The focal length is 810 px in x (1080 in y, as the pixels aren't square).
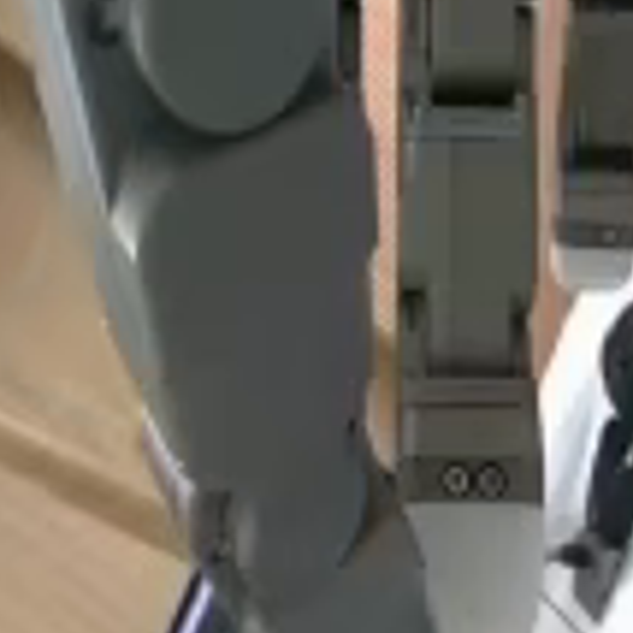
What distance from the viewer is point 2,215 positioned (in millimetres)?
2680

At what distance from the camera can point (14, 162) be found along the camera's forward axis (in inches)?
106.11

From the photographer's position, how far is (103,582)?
2542mm

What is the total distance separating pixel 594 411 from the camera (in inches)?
36.26

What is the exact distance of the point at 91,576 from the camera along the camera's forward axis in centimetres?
254.6

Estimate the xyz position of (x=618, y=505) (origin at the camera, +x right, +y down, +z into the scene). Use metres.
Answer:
(0.319, 0.152, 0.827)

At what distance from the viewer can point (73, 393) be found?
2.618m

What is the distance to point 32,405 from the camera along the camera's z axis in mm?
2617

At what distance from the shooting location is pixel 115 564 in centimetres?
254.9

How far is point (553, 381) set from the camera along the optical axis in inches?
37.80
